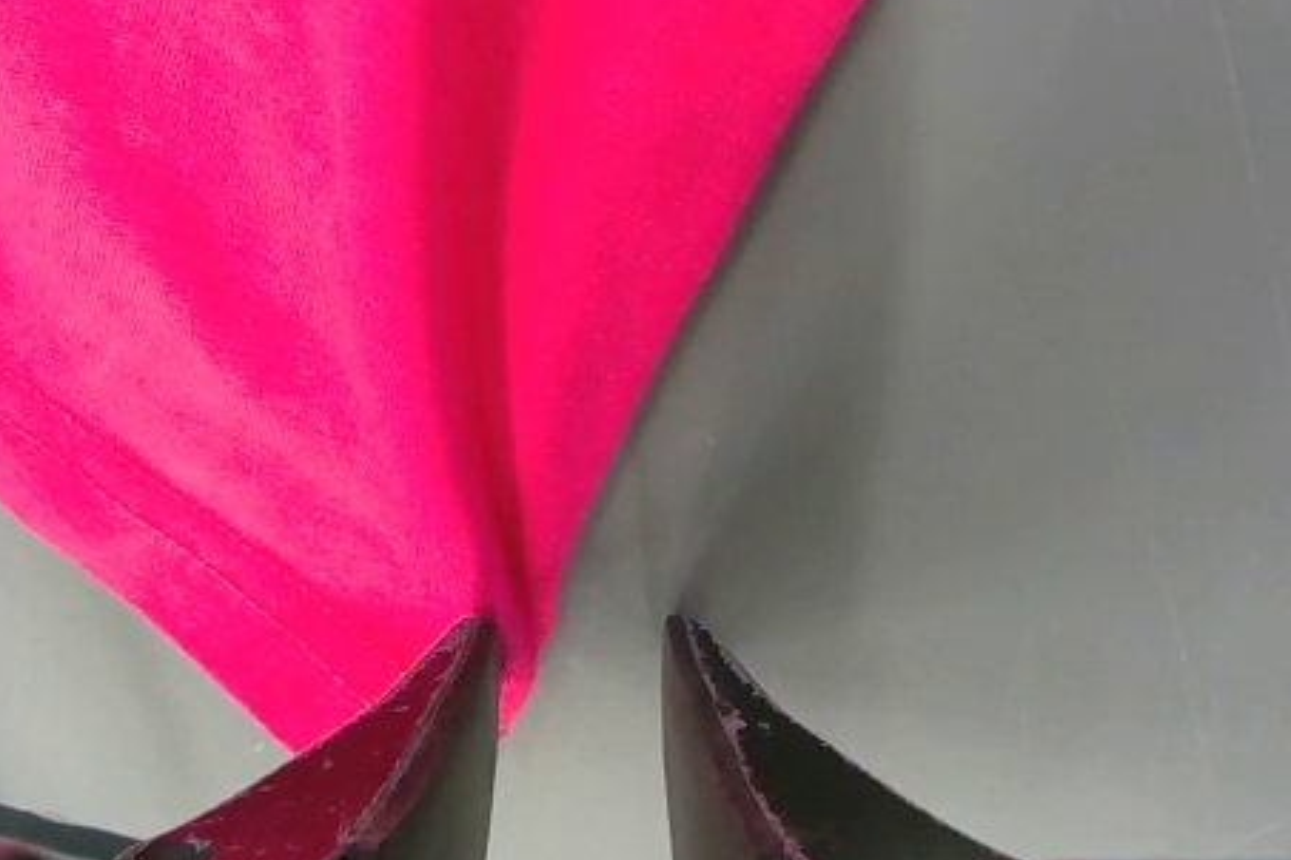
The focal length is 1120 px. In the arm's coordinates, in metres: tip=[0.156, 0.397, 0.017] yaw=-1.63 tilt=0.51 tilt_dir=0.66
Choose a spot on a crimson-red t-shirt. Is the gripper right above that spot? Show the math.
Crimson-red t-shirt: pixel (266, 166)
Spot straight below the gripper: (593, 616)
Gap right in the image: about -0.036 m
Gap up in the image: about 0.060 m
Image right, in the arm's axes = (cos(yaw), sin(yaw)) = (cos(-1.63), sin(-1.63)) = (-0.059, -0.998)
Image up, in the arm's axes = (-sin(yaw), cos(yaw)) = (0.998, -0.059)
Move = gap right * image right + gap up * image up = -0.036 * (-0.059, -0.998) + 0.060 * (0.998, -0.059) = (0.062, 0.032) m
Goal = tip + move = (0.156, 0.397) + (0.062, 0.032) = (0.218, 0.429) m
Length of the move = sqrt(0.062^2 + 0.032^2) = 0.070 m
Lined up (within 0.02 m)? 0.070 >= 0.02, so no
